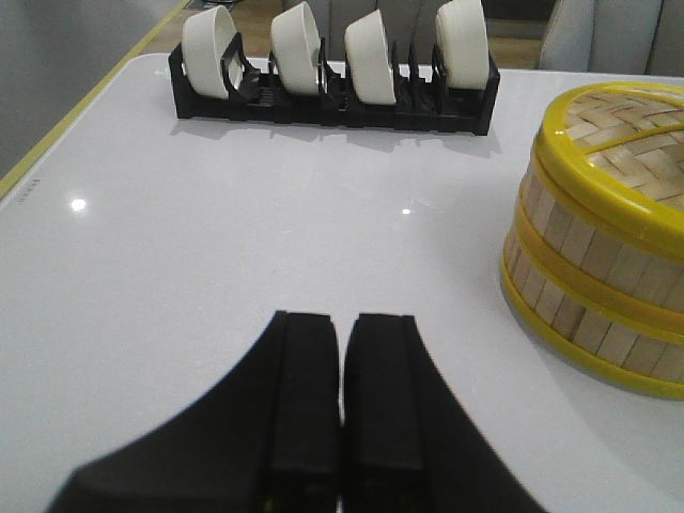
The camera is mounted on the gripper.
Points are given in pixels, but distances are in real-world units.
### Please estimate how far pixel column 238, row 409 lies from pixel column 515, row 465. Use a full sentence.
Taking depth into account, pixel column 238, row 409 and pixel column 515, row 465 are 31.2 cm apart.

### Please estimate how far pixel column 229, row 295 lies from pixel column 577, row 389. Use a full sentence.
Taking depth into account, pixel column 229, row 295 and pixel column 577, row 389 are 27.7 cm apart.

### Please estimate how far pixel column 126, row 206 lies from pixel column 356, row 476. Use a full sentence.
Taking depth into account, pixel column 126, row 206 and pixel column 356, row 476 are 50.7 cm apart.

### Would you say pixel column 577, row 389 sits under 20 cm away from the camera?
no

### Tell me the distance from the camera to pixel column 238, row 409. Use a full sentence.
The camera depth at pixel column 238, row 409 is 7.8 cm.

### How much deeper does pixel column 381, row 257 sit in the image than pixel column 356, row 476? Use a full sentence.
The camera's distance to pixel column 381, row 257 is greater than its distance to pixel column 356, row 476 by 41.2 cm.

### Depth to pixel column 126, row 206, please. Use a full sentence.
Pixel column 126, row 206 appears at a camera distance of 52.6 cm.

